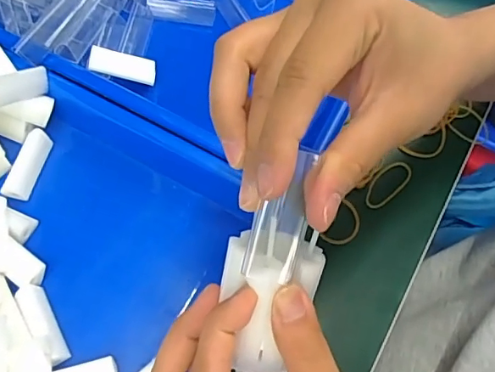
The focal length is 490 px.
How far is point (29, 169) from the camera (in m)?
0.315
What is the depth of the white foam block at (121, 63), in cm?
34.8
